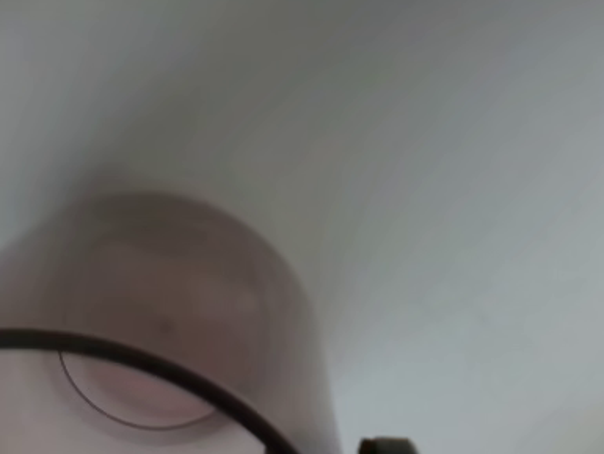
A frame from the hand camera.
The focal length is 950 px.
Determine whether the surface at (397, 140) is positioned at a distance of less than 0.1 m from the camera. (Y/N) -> N.
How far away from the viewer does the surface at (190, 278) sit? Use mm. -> 197
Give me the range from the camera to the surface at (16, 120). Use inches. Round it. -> 8
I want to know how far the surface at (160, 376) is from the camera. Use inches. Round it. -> 8
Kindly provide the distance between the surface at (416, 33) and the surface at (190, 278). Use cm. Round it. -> 7
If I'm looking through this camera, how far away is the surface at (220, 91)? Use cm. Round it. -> 19
